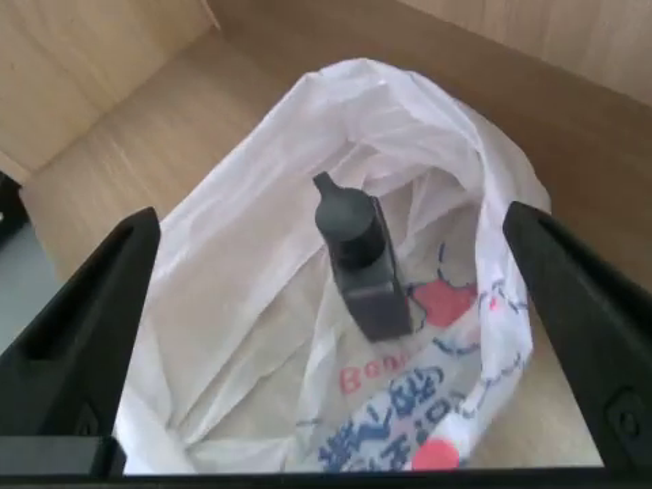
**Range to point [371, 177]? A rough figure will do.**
~35 centimeters.

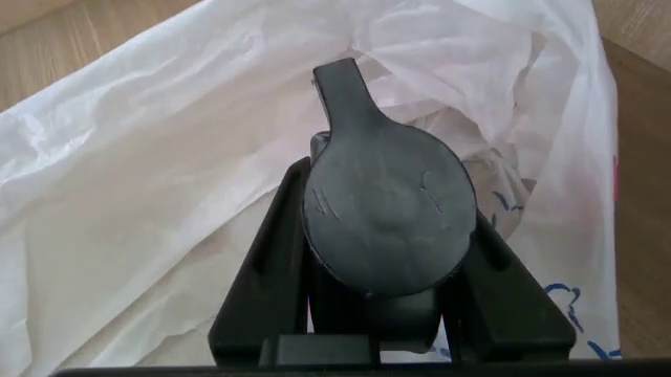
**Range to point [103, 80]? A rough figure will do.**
~15 centimeters.

